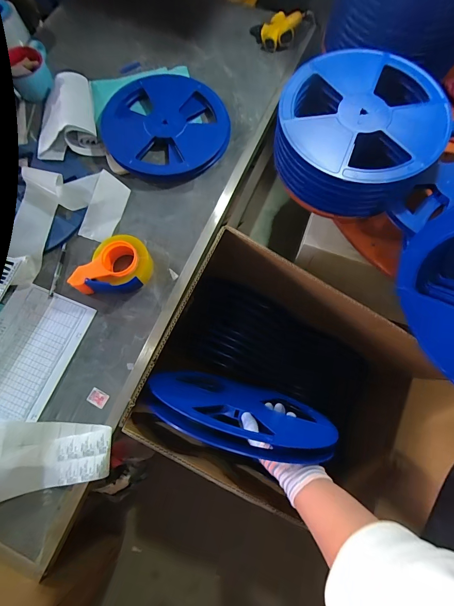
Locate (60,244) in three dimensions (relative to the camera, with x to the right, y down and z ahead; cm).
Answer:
(-40.2, -14.1, 73.8)

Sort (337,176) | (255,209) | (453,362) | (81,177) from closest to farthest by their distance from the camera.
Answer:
1. (453,362)
2. (337,176)
3. (81,177)
4. (255,209)

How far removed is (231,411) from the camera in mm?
494

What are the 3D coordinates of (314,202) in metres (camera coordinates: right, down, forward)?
(0.182, -0.209, 0.636)

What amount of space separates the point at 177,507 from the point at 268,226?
1063 mm

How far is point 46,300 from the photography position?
28.00 inches

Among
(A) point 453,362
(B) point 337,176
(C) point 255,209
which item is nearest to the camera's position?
(A) point 453,362

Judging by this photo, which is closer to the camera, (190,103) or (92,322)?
(92,322)

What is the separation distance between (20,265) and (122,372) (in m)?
0.362

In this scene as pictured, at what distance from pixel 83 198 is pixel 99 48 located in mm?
581

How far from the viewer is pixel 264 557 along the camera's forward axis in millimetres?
914

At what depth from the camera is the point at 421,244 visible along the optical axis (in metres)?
0.422

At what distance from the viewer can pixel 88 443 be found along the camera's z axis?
600mm

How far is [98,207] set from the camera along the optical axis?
761 mm

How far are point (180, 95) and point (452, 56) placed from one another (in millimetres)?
701

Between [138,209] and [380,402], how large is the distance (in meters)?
0.743

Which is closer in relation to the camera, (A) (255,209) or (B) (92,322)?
(B) (92,322)

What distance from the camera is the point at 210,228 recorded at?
2.506 ft

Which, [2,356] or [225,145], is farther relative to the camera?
[225,145]

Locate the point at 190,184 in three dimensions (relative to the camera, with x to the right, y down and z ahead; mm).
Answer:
(-94, -304, 782)

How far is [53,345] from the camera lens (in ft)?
2.244

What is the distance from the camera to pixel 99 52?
3.208ft

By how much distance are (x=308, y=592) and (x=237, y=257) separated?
0.995 meters
